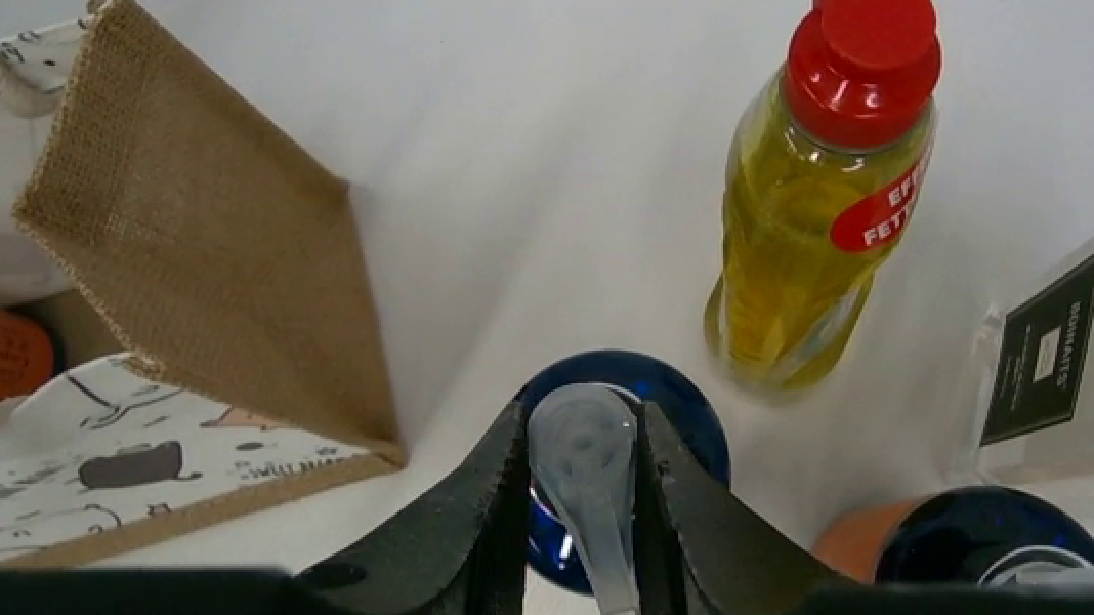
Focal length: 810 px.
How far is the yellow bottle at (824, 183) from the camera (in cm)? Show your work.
True size ≈ 4.6 cm
Opposite edges: (731, 146), (910, 217)
Apparent size = sqrt((910 - 731)^2 + (217 - 146)^2) = 193 px
Depth = focal length * true size / apparent size = 810 * 4.6 / 193 = 19.3 cm
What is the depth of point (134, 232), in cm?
24.6
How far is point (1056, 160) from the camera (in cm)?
34.6
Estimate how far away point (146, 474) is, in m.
0.30
